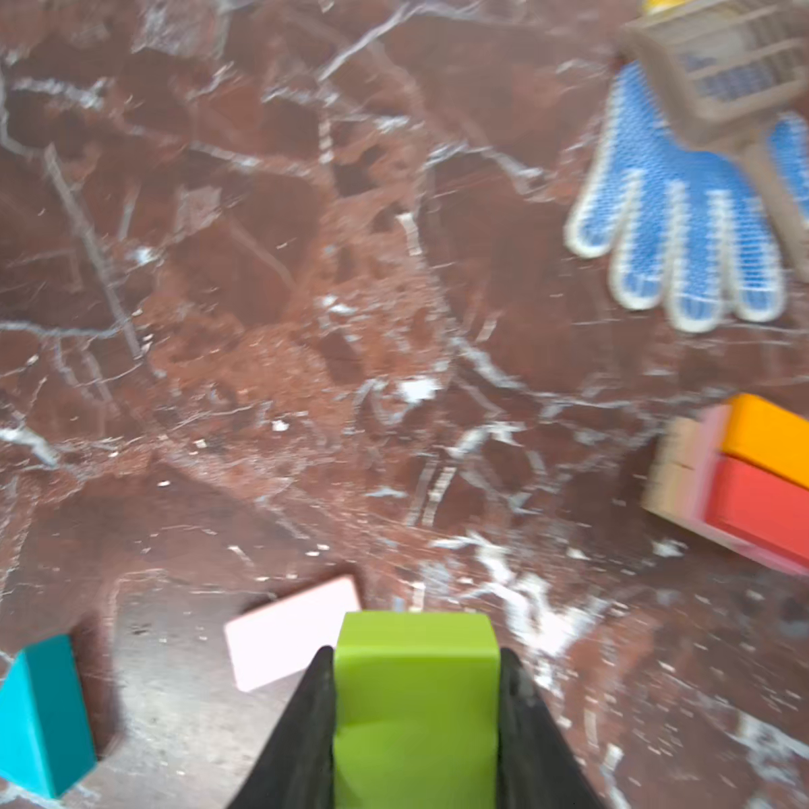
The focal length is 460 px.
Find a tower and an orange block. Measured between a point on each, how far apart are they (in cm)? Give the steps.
Tower: pixel (760, 483), depth ~ 21.1 cm
Orange block: pixel (791, 445), depth ~ 21.6 cm
Gap across the image ~ 2.4 cm
Depth gap = 21.6 - 21.1 = 0.5 cm
Distance = sqrt(gap across the image**2 + depth gap**2) = sqrt(2.4**2 + 0.5**2) = 2.5 cm
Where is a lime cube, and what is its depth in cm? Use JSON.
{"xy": [416, 706], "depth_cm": 8.1}
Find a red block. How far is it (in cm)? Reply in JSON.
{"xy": [781, 521], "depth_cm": 20.8}
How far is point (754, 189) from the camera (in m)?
0.290
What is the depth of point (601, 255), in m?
0.280
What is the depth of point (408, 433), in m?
0.252
